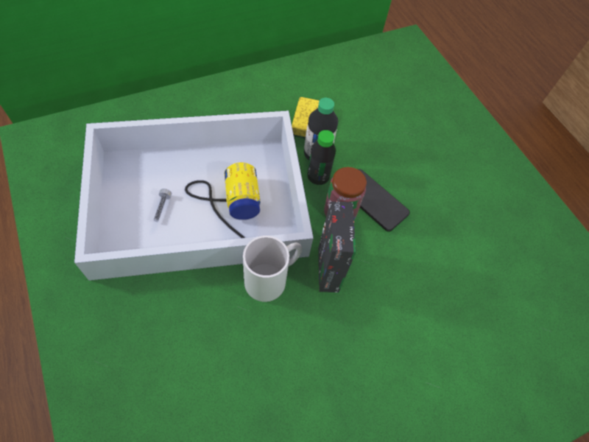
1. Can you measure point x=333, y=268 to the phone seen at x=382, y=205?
24.3 cm
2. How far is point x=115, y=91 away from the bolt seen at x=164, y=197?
46.9 cm
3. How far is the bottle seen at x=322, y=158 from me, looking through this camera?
88.7 cm
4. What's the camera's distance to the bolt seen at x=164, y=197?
89.9 cm
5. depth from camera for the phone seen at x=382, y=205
93.9 cm
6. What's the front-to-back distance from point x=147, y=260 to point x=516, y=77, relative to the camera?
152.9 cm
